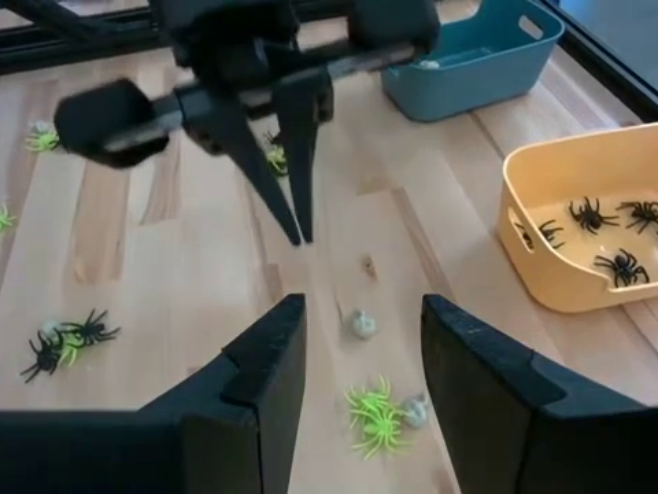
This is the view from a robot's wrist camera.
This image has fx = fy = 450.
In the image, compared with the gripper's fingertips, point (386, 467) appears lower.
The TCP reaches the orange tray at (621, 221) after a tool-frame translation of 19.6 cm right, 4.1 cm down and 20.3 cm forward.
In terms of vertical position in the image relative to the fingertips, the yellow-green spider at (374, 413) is further down.
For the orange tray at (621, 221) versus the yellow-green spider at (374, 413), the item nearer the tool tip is the yellow-green spider.
